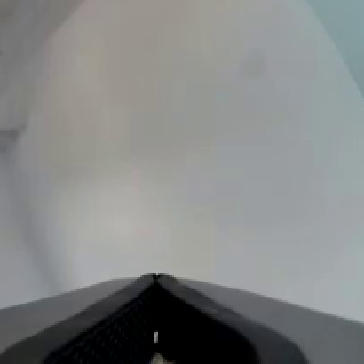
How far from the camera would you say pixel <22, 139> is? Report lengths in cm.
201.9
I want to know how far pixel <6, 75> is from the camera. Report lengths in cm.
209.2
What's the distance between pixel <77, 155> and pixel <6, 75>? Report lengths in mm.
1295
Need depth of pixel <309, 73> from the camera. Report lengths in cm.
107.5
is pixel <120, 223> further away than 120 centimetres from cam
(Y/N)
Y
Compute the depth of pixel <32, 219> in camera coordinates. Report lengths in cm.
211.7
